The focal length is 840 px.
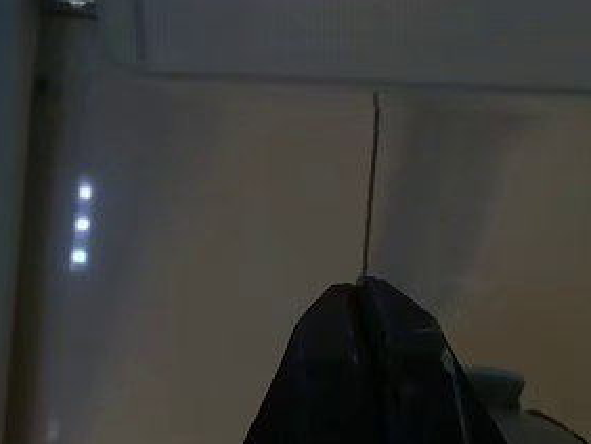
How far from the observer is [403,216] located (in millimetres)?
668

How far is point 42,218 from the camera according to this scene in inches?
25.14

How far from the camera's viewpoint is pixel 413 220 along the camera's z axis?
66.9cm

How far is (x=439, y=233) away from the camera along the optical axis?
670 mm

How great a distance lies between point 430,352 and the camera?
0.082 m

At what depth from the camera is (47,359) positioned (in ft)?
2.129

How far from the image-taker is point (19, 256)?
2.088ft

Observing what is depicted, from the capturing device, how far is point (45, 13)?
61.0cm

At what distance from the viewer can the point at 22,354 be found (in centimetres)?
64.5
